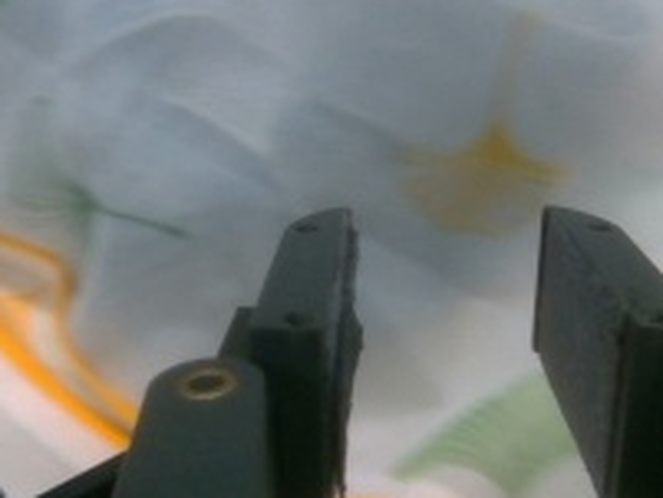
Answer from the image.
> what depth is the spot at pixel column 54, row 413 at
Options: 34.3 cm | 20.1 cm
20.1 cm
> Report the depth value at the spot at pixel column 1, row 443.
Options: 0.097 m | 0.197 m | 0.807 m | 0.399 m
0.197 m
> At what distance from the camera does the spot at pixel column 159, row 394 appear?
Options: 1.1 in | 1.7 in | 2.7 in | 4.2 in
2.7 in
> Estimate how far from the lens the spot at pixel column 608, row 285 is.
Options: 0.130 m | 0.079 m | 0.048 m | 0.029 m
0.079 m
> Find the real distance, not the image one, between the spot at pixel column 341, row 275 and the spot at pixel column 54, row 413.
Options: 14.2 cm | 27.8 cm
14.2 cm
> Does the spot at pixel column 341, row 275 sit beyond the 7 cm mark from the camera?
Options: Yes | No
Yes
